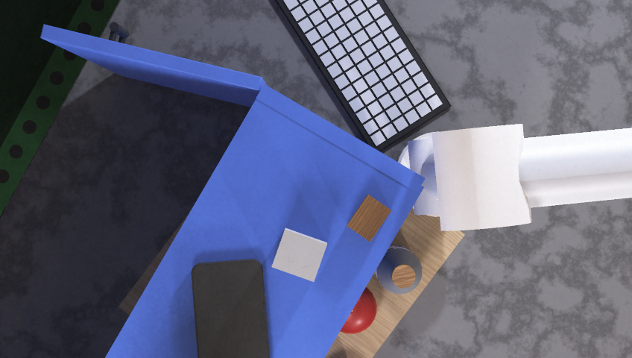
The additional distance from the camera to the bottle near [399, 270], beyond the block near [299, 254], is 1.5 ft.
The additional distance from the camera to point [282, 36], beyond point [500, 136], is 2.3 ft.
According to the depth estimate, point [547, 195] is 5.0 ft from the camera.
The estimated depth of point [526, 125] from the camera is 7.2 ft.
